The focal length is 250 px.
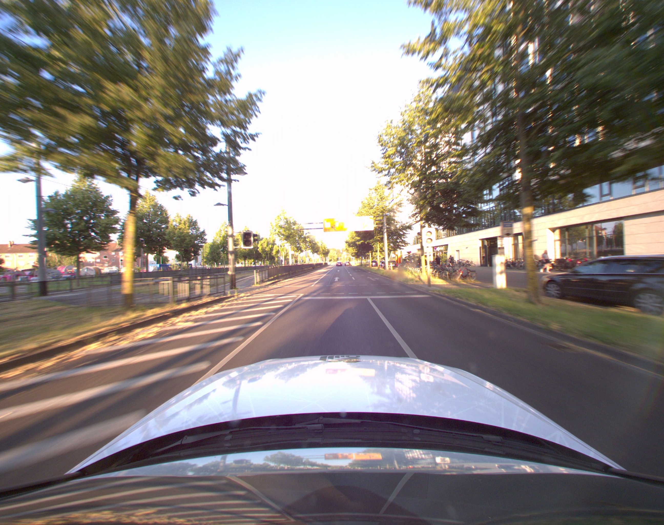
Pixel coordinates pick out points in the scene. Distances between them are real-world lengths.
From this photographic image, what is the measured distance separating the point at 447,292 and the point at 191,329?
29.3 ft

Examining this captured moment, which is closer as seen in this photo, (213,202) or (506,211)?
(506,211)

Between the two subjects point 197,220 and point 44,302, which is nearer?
point 44,302

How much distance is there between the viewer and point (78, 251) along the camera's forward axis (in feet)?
90.7

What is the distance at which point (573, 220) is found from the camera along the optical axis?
19706 mm

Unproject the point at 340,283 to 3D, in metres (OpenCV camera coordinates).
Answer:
(0.28, 1.50, 16.58)

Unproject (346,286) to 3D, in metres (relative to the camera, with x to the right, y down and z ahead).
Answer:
(0.61, 1.50, 15.03)

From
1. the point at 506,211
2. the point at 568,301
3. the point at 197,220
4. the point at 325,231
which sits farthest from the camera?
the point at 197,220

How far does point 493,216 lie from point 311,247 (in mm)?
47600

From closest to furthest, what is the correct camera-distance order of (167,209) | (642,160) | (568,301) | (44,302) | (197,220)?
(642,160) → (568,301) → (44,302) → (167,209) → (197,220)

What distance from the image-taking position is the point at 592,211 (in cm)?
1821

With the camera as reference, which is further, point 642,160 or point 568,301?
point 568,301

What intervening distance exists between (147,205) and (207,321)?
39786mm

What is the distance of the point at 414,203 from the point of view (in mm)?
16202

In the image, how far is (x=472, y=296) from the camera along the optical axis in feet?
27.6

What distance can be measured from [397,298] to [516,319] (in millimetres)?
4325

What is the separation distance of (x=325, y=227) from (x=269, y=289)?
18.5 m

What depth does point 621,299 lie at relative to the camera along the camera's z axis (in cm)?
645

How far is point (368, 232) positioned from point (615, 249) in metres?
25.6

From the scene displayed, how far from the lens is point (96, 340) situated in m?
4.88

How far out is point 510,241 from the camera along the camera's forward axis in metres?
27.2

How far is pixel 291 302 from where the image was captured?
935cm

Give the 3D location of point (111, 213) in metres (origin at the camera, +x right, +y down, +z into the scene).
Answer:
(-25.90, -5.45, 28.61)
